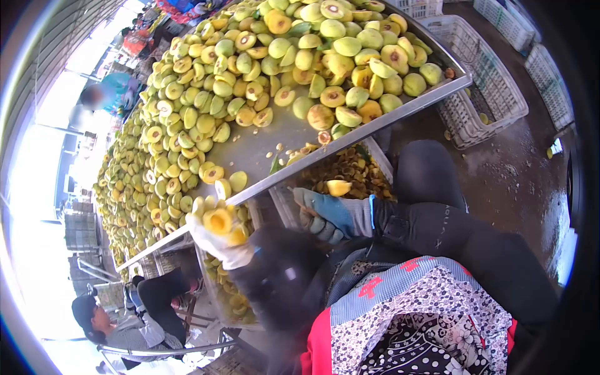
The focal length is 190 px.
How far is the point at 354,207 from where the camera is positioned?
290 mm

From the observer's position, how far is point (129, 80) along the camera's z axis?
1010 millimetres

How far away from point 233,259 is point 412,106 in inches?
17.63

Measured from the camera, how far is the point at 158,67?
0.499 meters

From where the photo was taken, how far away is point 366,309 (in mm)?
190

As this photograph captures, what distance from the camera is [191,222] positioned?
32.0cm

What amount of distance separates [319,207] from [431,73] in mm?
399

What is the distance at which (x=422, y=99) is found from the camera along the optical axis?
284 millimetres

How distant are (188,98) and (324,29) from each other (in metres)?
0.427

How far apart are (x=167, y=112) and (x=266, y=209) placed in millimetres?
503

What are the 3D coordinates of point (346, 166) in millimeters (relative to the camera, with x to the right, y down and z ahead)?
(186, -62, 614)

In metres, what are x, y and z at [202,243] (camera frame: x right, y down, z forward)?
(-0.158, 0.106, 0.313)

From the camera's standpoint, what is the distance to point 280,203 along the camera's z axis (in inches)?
23.83

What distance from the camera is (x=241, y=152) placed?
0.524 m

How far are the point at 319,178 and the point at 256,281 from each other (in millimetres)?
414

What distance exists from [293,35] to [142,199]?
90.0 cm

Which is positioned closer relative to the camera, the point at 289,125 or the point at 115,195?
the point at 289,125

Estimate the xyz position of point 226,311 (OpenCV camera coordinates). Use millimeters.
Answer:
(-284, 563, 687)

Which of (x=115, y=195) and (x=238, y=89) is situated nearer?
(x=238, y=89)

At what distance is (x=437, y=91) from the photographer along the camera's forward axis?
268 mm
